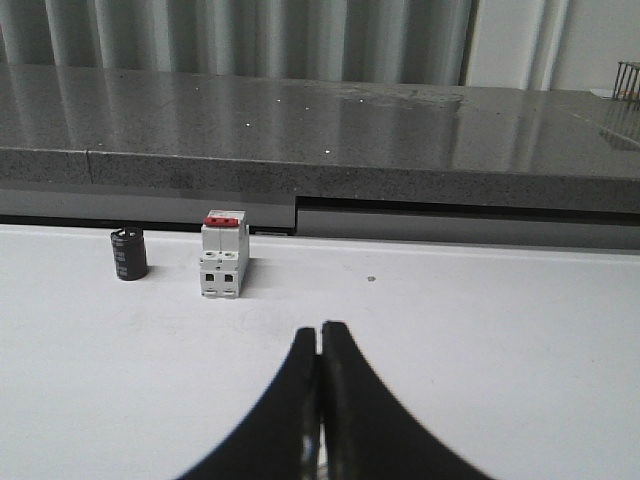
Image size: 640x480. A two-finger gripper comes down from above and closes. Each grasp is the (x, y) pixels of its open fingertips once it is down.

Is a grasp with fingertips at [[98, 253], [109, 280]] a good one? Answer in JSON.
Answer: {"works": false, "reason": "slips"}

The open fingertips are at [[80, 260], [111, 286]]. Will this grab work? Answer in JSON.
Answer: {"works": false, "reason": "misses"}

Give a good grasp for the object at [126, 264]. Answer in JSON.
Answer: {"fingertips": [[96, 266], [162, 251]]}

